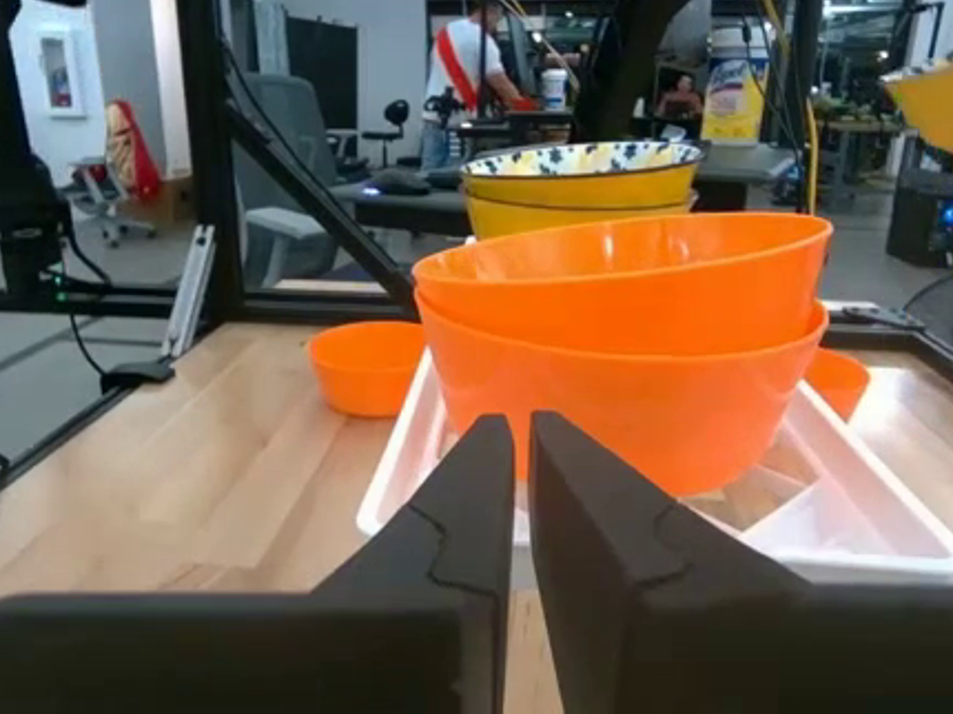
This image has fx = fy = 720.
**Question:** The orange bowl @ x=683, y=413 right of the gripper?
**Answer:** yes

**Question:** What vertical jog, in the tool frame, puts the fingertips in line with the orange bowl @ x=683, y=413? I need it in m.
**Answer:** down: 0.022 meters

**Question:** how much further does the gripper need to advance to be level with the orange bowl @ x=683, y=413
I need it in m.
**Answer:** about 0.051 meters

